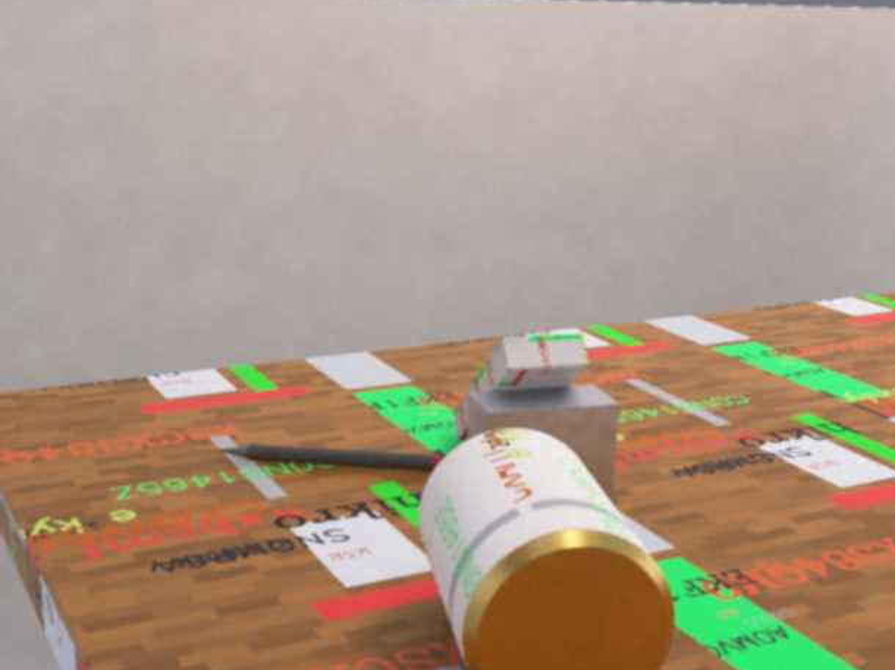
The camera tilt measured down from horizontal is 15°.
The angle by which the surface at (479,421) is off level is 90°.
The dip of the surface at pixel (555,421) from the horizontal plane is 90°.
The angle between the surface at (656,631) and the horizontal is 90°.
